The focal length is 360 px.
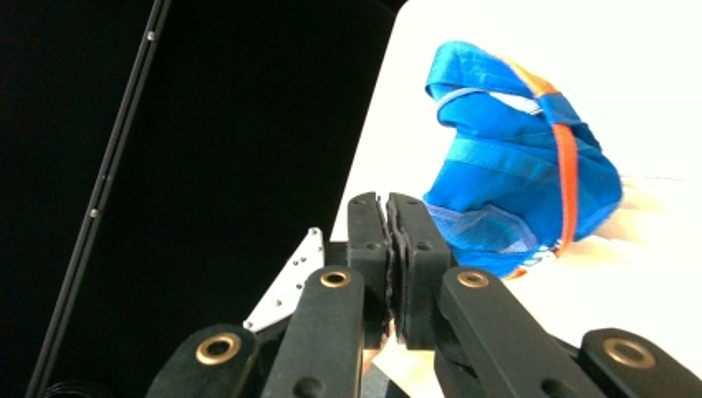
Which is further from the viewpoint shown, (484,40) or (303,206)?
(303,206)

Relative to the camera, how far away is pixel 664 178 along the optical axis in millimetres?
271

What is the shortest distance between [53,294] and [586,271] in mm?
1367

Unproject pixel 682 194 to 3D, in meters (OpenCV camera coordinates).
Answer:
(0.242, -0.003, 0.260)

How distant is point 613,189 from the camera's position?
0.719ft

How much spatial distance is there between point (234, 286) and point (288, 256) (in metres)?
0.232

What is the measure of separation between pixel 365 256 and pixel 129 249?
4.293 ft

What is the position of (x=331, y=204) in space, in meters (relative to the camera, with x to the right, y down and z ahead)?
(-0.076, 0.025, 1.480)

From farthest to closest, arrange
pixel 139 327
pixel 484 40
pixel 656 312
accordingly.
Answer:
pixel 139 327
pixel 484 40
pixel 656 312

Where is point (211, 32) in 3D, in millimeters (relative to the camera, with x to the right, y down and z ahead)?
(-450, -536, 1156)

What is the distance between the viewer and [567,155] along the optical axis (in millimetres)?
200

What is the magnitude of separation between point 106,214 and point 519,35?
1207mm

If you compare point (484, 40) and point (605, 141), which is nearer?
point (605, 141)

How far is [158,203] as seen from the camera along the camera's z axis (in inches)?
46.33

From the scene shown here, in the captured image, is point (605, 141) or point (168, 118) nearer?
point (605, 141)

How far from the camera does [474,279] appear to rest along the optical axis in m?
0.072

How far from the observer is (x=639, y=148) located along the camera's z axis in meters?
0.291

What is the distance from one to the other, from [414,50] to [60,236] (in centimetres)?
113.7

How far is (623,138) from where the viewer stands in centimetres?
30.3

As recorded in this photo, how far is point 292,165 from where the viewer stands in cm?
136.4

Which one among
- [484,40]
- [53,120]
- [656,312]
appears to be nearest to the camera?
[656,312]

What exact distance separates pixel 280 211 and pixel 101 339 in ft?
2.370

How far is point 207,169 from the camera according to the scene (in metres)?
1.229
